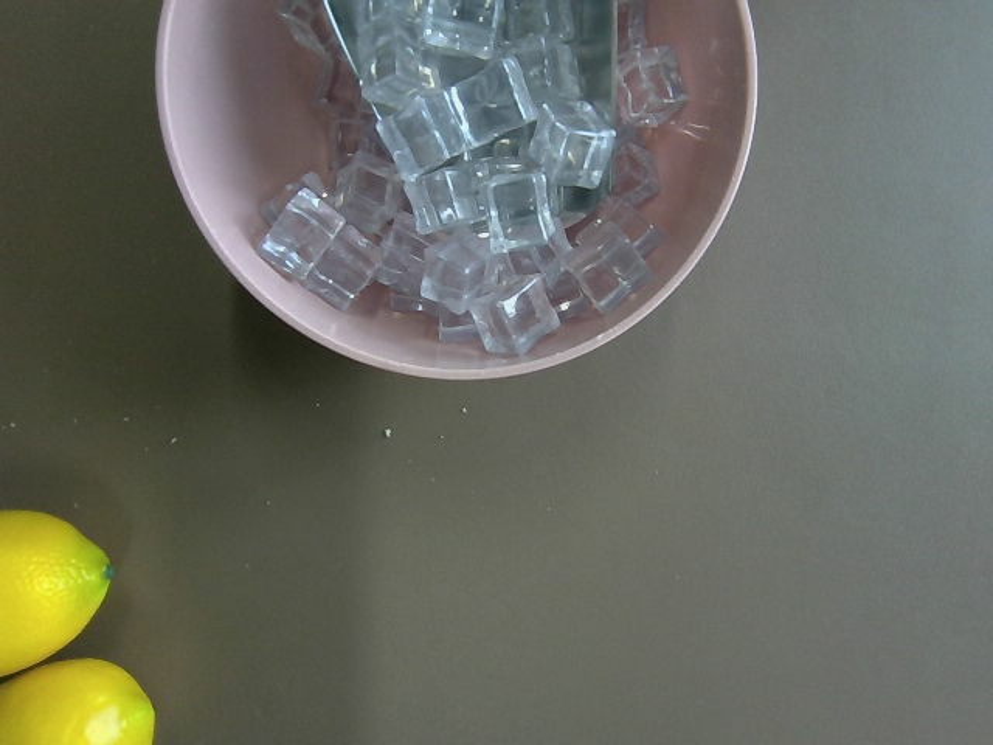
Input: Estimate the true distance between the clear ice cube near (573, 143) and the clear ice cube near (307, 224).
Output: About 103 mm
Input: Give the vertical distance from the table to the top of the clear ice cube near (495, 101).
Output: About 96 mm
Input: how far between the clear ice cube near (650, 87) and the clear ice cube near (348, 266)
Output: About 139 mm
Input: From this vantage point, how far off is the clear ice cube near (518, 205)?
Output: About 254 mm
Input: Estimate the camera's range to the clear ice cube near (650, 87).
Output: About 286 mm
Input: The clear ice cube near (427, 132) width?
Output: About 27 mm
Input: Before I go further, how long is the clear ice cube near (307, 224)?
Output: About 31 mm
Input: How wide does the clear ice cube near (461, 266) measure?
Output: About 25 mm
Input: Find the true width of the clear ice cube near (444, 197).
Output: About 24 mm
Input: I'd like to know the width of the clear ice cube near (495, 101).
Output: About 25 mm
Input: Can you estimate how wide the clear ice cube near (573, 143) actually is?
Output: About 28 mm
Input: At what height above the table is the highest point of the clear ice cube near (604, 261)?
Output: About 78 mm
